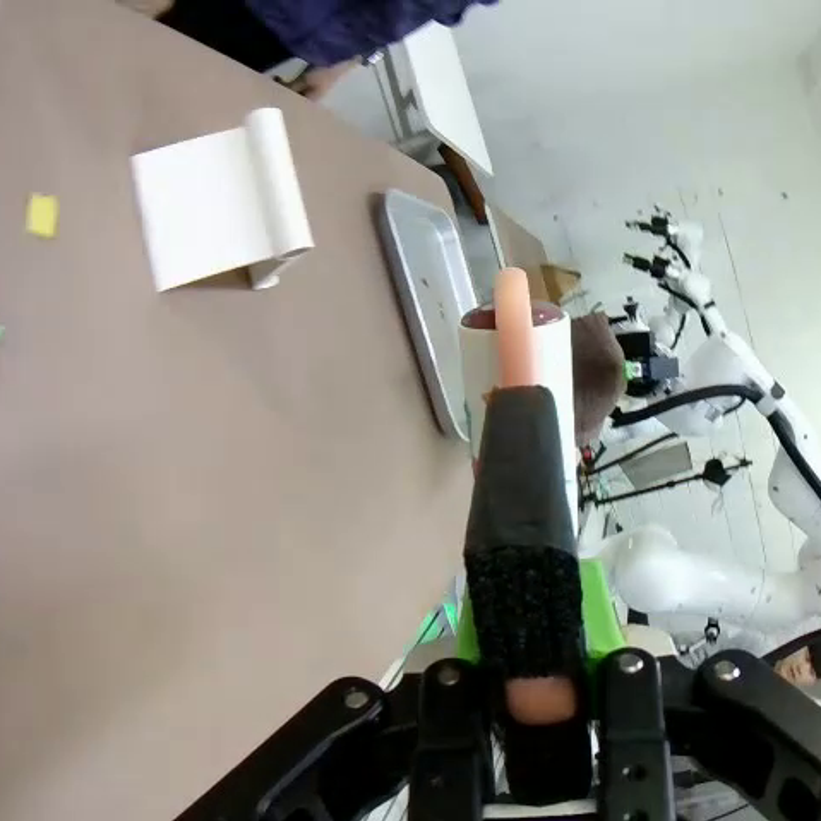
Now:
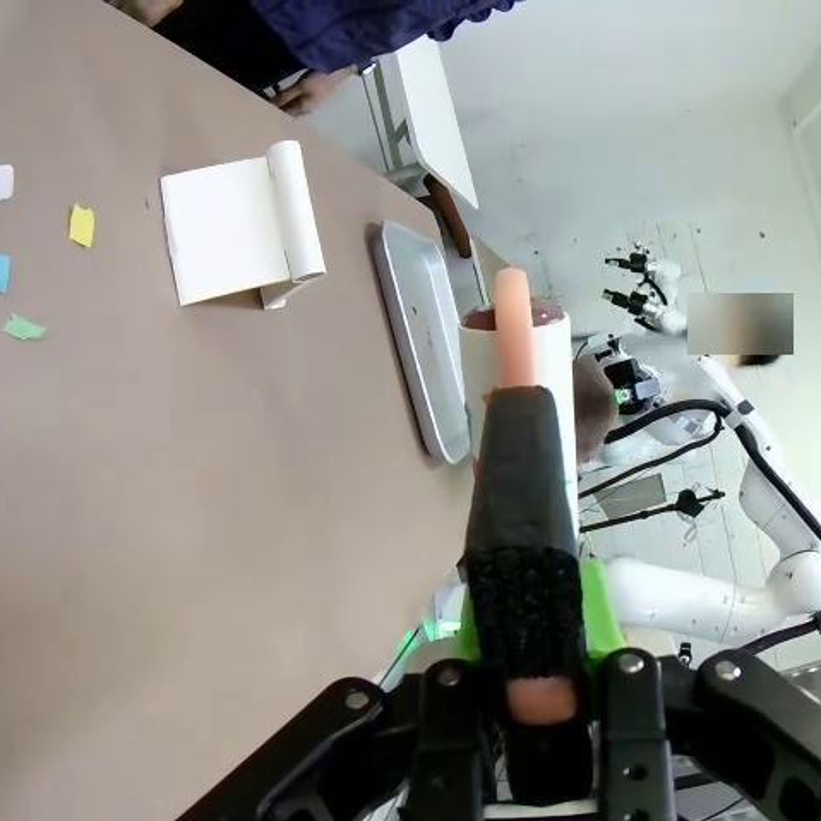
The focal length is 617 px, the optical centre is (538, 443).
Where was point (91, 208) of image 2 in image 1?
[53, 195]
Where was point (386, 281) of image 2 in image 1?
[392, 254]
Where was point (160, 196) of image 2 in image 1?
[130, 176]
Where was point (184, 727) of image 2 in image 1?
[171, 743]
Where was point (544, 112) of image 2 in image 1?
[559, 77]
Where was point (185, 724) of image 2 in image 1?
[172, 740]
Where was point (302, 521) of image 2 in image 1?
[300, 514]
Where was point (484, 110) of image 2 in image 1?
[498, 77]
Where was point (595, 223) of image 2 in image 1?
[615, 188]
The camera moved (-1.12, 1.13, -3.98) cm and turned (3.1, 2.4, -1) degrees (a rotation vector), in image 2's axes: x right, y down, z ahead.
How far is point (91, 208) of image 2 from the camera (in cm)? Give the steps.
Match in image 1: (53, 195)
Lens distortion: too large to triangulate
Depth by eye ≈ 29.8 cm
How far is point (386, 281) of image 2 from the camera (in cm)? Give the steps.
Match in image 1: (392, 254)
Lens distortion: too large to triangulate
Depth by eye ≈ 81.1 cm
